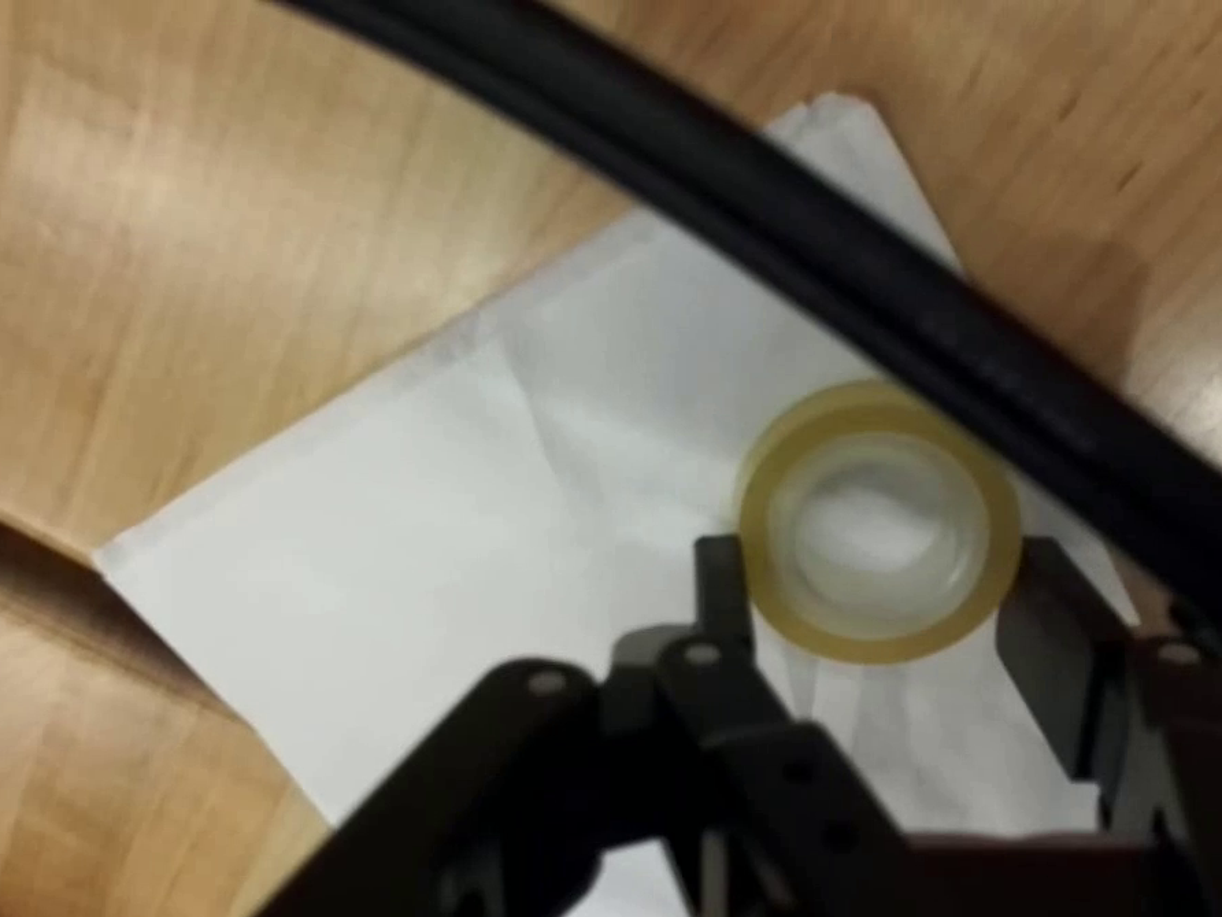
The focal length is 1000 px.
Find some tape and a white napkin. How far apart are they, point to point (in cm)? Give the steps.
Tape: at (870, 614), depth: about 17.5 cm
White napkin: at (451, 532), depth: about 18.7 cm
Offset in the image plane: about 7.7 cm
Depth offset = 18.7 - 17.5 = 1.2 cm
Straight-line distance = sqrt(offset in the image plane^2 + depth offset^2) = sqrt(7.7^2 + 1.2^2) = 7.8 cm
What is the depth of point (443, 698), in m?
0.202
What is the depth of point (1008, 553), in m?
0.164
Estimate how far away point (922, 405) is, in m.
0.161
